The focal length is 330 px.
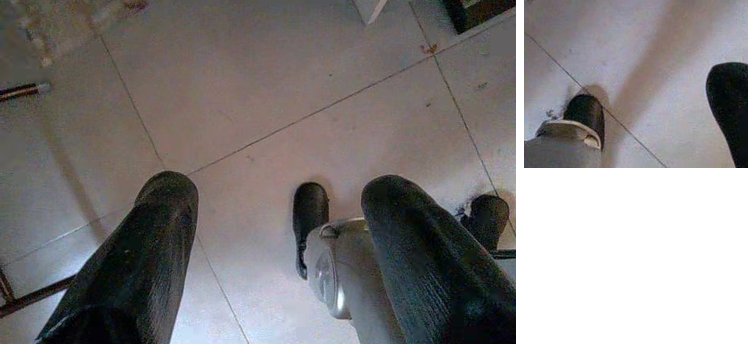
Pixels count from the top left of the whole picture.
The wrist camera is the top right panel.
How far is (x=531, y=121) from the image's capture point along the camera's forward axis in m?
0.622

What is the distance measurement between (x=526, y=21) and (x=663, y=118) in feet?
1.028

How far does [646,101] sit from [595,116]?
3.88 inches

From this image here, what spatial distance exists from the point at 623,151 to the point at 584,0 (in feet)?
0.942

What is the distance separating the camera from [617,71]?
0.617m

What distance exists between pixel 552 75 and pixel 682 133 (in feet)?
0.844

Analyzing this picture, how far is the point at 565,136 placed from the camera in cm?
33.6

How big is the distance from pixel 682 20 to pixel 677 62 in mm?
77

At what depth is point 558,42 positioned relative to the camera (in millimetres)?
614

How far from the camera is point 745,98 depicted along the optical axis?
8.8cm

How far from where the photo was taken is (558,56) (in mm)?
616

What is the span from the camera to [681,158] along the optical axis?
629 millimetres

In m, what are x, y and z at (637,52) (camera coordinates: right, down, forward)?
(0.003, -0.058, 0.616)

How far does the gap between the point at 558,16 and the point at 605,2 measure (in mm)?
95

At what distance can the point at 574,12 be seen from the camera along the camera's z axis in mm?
611

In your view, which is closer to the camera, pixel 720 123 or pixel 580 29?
pixel 720 123

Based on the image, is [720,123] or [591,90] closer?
[720,123]

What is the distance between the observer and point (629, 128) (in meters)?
0.624

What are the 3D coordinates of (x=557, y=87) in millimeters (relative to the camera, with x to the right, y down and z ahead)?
(-148, 8, 620)

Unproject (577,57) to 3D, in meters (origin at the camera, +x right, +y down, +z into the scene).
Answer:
(-0.108, -0.050, 0.617)
